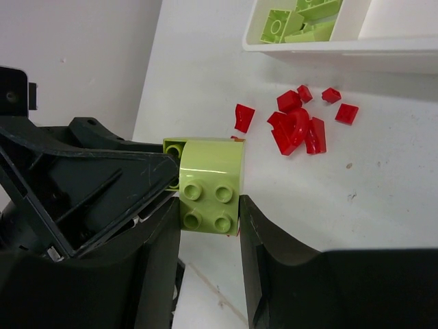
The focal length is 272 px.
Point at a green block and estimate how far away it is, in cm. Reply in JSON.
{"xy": [208, 185], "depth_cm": 13.7}
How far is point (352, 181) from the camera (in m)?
0.236
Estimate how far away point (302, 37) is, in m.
0.230
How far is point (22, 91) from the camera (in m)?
0.212
